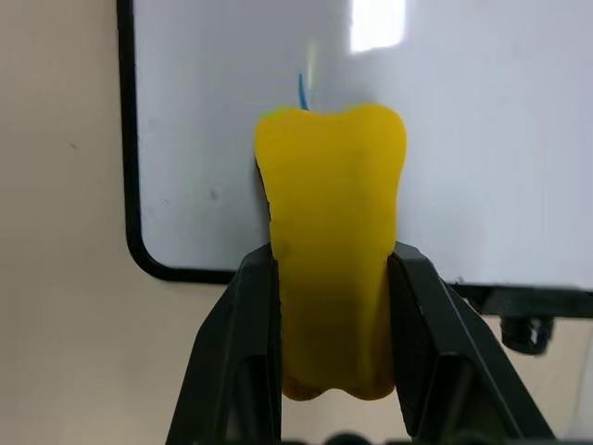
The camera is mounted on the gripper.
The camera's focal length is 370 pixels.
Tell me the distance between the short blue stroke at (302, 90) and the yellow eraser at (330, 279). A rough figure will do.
About 0.05 m apart.

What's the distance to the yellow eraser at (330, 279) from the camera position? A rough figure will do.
0.08 m from the camera.

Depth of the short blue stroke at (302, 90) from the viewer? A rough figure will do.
Depth: 0.10 m.

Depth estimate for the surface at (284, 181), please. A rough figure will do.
About 0.08 m from the camera.

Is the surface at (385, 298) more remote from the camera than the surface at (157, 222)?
Nope

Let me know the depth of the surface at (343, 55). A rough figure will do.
Close to 0.10 m.

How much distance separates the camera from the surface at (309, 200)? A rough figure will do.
That's 0.08 m.

